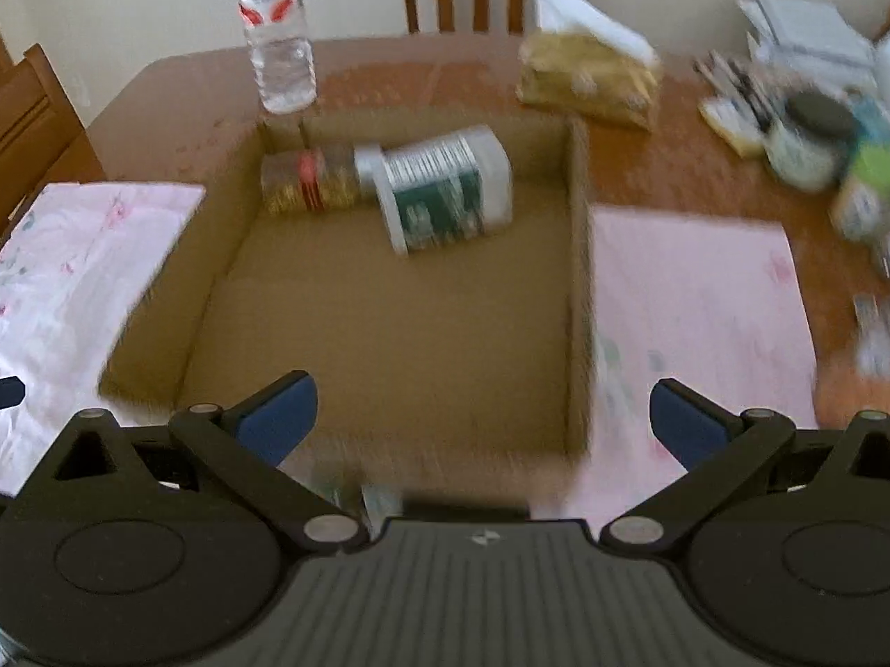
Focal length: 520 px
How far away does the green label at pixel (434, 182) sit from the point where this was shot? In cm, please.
31.2 centimeters.

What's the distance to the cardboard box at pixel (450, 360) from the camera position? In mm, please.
298 millimeters.

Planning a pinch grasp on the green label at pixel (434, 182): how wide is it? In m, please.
0.055 meters.

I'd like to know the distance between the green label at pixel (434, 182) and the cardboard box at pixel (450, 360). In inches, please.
4.2 inches.

